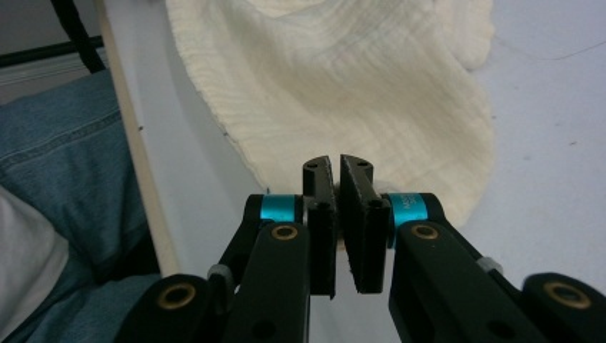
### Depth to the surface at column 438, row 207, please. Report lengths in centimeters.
8.2 cm.

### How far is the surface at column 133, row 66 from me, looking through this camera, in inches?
8.5 in.

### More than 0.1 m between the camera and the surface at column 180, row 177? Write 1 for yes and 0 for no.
1

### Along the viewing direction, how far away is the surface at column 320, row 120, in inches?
7.0 in.

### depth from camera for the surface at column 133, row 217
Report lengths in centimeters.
30.8 cm.

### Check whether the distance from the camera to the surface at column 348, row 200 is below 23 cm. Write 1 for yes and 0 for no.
1

